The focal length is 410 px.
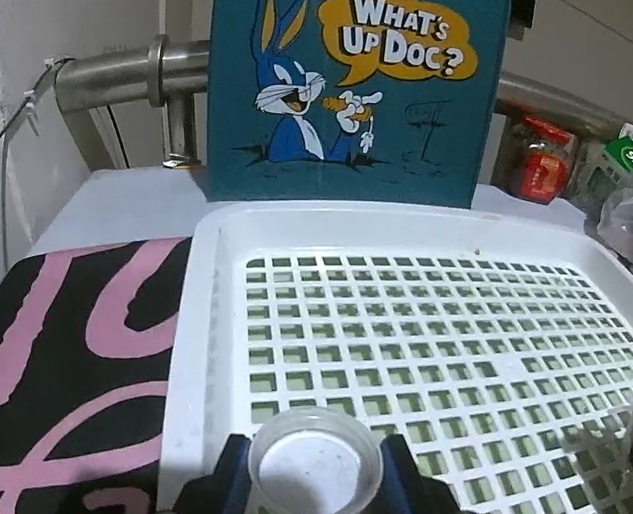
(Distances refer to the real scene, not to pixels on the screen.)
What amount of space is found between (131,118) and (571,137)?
2.178 feet

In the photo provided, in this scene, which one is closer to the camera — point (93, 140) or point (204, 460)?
point (204, 460)

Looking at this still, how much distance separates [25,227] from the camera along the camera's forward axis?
301 mm

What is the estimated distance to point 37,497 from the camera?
112mm

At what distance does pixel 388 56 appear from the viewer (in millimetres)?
325

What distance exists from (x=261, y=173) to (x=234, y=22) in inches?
5.44

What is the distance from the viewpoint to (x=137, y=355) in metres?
0.18

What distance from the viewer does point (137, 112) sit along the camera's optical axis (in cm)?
61.8

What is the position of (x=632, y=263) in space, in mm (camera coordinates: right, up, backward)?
(338, 13, -339)

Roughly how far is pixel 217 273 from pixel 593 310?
255 mm

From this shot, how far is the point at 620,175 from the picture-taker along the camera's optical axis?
1.287 ft

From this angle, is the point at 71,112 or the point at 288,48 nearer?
the point at 288,48

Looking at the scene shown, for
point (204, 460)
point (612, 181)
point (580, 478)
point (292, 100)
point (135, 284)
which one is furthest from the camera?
point (612, 181)

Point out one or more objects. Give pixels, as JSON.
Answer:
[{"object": "small clear cup", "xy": [315, 467]}]

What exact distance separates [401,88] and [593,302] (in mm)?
240

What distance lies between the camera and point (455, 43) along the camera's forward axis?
0.32 m

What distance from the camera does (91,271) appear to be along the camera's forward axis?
0.24 meters

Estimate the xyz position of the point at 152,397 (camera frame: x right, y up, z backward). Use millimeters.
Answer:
(-75, -61, -164)
